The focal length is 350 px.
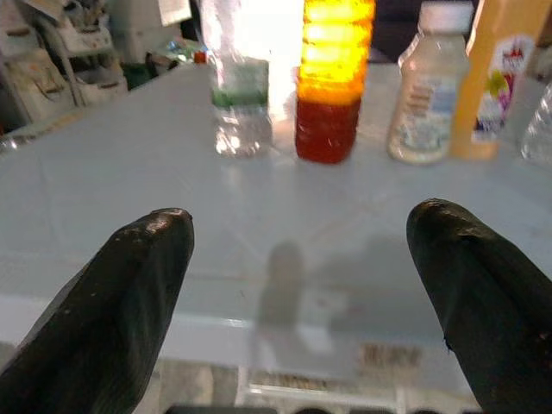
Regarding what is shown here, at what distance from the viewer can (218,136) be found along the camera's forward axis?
33.3 cm

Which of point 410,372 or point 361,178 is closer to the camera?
point 410,372

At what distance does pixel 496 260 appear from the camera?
67mm

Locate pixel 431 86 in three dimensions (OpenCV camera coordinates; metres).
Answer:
(0.128, -0.100, 0.293)

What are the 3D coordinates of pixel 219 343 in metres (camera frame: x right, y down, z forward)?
(-0.032, 0.073, 0.189)

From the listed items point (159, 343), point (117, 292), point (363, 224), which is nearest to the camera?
point (117, 292)

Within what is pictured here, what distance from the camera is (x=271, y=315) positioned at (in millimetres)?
189

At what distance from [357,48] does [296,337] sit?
0.737 ft

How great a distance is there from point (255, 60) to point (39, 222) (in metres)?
0.216

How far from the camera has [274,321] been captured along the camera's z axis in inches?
7.31

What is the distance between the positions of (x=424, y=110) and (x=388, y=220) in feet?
0.370

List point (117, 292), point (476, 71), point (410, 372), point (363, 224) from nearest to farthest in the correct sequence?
point (117, 292) → point (410, 372) → point (363, 224) → point (476, 71)

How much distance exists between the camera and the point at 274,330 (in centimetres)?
18.2

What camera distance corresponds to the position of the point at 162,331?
83mm

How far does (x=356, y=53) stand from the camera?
283mm

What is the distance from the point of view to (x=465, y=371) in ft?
0.251

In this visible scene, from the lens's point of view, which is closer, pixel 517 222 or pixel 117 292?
pixel 117 292

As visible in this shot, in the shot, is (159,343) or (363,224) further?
(363,224)

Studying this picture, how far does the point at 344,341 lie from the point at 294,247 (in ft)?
0.244

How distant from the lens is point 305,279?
0.688 feet

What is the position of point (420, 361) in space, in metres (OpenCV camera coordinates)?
(0.070, 0.076, 0.173)

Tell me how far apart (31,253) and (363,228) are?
0.743ft

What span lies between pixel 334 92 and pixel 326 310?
185 millimetres
